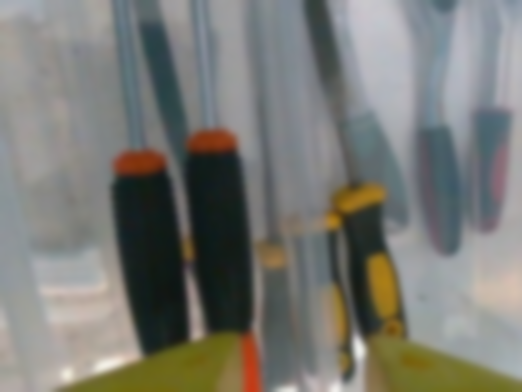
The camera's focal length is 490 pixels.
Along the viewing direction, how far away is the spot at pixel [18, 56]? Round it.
20 centimetres.
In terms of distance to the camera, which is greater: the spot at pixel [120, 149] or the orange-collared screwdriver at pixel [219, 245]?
The spot at pixel [120, 149].
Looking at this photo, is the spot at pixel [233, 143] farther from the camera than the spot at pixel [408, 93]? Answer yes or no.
No.
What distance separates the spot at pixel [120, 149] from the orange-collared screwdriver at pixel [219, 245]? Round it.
12 centimetres.
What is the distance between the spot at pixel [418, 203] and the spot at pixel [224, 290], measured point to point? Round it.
17 centimetres.
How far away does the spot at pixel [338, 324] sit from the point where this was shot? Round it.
16 centimetres.
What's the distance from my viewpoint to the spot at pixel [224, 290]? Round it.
11 centimetres.
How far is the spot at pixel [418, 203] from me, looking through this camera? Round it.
25 centimetres.
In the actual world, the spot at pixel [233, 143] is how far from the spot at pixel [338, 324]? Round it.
8 centimetres.
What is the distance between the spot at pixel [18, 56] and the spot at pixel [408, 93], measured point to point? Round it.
17 centimetres.
